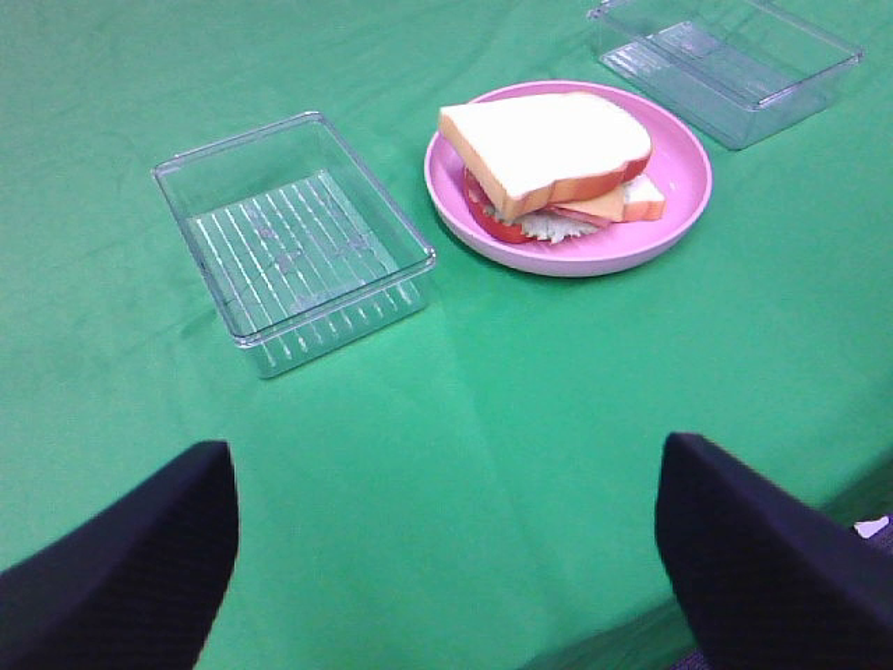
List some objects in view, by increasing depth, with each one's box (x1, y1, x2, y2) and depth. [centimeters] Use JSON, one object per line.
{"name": "sandwich", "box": [438, 91, 664, 243], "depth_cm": 46.3}
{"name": "clear plastic basket", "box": [153, 112, 435, 377], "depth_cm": 50.2}
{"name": "pink plate", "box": [424, 80, 712, 276], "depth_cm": 53.2}
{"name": "clear plastic basket", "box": [587, 0, 862, 149], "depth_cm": 63.5}

